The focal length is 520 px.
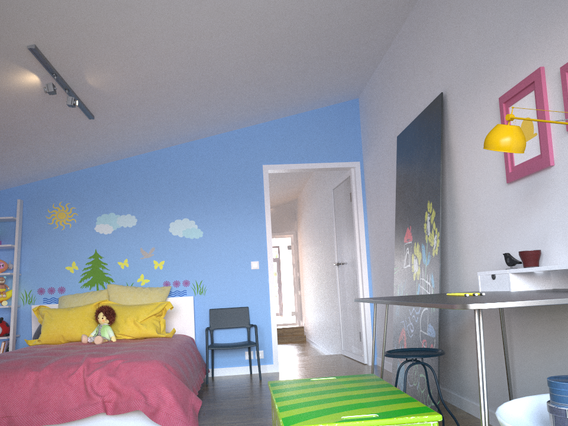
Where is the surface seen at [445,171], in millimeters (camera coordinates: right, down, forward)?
(1052, -267, 3437)

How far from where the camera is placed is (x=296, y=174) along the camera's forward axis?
29.1ft

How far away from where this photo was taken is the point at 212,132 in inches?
213

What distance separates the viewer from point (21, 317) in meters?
5.08

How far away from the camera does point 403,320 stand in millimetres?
3827

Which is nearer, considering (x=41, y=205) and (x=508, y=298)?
(x=508, y=298)

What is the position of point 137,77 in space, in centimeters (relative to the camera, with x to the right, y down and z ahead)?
(-102, -95, 373)

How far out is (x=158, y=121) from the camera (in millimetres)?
4671

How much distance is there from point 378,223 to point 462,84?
2.13m

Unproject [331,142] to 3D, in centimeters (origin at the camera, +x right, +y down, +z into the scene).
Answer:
(50, -75, 561)

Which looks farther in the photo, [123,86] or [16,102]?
[123,86]

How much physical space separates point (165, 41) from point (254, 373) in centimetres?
327

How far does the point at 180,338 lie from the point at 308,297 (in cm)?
599

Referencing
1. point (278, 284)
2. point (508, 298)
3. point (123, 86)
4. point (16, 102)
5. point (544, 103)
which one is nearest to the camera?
point (508, 298)

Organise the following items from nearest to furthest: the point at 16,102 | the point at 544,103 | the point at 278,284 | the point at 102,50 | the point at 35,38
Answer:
the point at 544,103
the point at 35,38
the point at 102,50
the point at 16,102
the point at 278,284

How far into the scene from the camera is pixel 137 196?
211 inches

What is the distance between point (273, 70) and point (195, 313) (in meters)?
2.47

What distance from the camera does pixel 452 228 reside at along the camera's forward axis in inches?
132

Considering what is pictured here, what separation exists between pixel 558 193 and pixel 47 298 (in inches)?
183

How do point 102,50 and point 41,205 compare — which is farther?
point 41,205

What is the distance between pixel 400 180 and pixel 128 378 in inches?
97.0

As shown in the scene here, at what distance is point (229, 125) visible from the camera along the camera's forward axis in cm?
534

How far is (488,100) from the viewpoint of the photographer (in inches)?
112
